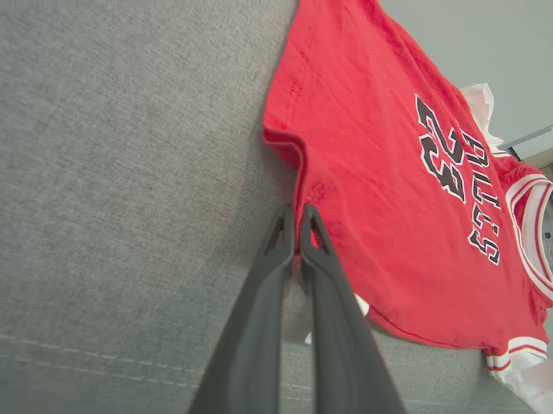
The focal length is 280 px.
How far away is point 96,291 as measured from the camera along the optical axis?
0.329 feet

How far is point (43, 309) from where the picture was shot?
0.307 ft

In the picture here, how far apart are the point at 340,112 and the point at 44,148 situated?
14.9cm

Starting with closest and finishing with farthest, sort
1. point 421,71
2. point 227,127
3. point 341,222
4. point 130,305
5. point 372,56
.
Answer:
point 130,305, point 227,127, point 341,222, point 372,56, point 421,71

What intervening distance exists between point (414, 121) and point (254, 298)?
222 mm

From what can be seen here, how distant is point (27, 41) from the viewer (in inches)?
3.63

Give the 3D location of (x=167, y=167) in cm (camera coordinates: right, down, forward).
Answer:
(-4.3, -1.6, 11.2)

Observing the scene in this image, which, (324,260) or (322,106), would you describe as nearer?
(324,260)

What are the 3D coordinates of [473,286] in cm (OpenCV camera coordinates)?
(16.8, 6.8, 23.2)

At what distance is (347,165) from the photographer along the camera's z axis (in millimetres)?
169

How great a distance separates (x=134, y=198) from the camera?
0.345 feet

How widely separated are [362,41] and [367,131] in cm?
7.5

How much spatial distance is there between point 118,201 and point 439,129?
27.4cm

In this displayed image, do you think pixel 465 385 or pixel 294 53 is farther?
pixel 465 385

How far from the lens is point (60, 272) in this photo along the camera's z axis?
95 millimetres

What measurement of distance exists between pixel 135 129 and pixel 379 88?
0.172 m

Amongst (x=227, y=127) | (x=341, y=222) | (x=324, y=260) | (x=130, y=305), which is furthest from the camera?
(x=341, y=222)

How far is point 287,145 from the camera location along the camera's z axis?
5.27 inches

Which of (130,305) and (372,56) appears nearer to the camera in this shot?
(130,305)

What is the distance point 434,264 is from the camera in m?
0.203

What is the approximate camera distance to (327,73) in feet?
0.566

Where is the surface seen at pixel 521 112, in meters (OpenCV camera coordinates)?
(0.699, -0.269, 0.750)
